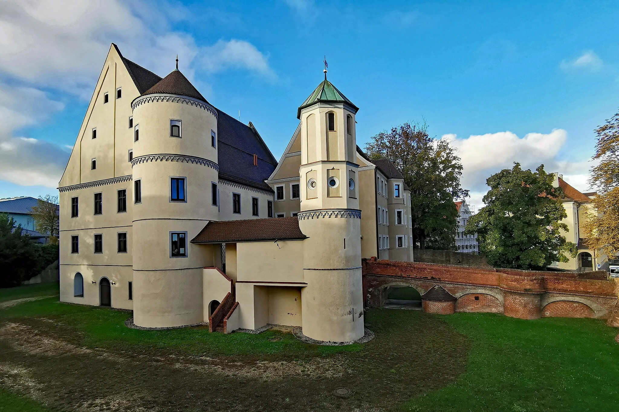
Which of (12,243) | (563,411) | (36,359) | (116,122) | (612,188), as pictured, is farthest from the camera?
(12,243)

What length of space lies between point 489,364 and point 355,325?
5683 mm

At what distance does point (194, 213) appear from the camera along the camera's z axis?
63.8 ft

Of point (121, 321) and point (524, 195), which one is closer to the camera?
point (121, 321)

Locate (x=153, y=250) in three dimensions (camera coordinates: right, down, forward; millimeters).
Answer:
(-8617, 2457, 18391)

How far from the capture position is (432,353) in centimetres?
1405

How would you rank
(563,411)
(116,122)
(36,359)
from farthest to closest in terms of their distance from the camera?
(116,122), (36,359), (563,411)

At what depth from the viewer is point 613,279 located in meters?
18.2

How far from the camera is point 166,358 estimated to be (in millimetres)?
13711

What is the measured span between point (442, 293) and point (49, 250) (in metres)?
41.2

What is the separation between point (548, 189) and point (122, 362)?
31.4 m

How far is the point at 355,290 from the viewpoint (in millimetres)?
16156

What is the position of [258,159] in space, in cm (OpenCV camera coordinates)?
(-485, -440, 3147)

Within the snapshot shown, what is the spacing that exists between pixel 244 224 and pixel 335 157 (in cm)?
662

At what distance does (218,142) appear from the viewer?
84.5ft

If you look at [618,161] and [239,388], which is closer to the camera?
[239,388]

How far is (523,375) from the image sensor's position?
11.7 meters

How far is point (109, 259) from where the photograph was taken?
77.5 feet

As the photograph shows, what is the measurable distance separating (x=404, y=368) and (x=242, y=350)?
6.79 meters

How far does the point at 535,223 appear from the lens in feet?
87.4

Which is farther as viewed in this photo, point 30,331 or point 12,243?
point 12,243

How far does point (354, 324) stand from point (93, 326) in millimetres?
14465

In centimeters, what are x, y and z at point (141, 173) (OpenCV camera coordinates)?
(-957, -188, 1895)
